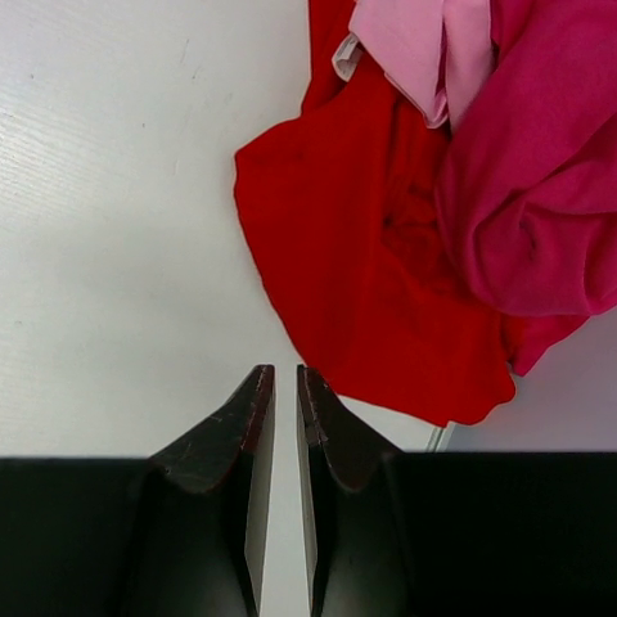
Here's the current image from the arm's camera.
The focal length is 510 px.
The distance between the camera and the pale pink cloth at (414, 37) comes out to 0.254 m.
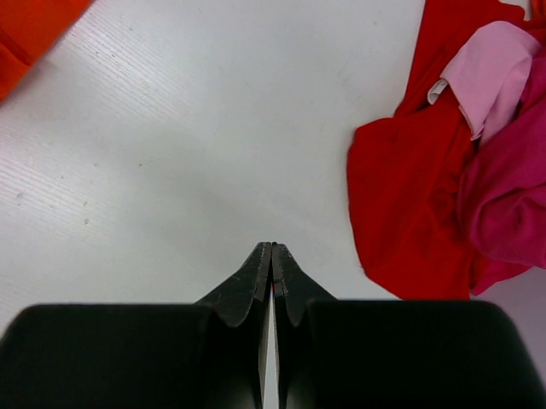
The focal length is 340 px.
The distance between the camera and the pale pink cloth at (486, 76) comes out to 0.295 m.
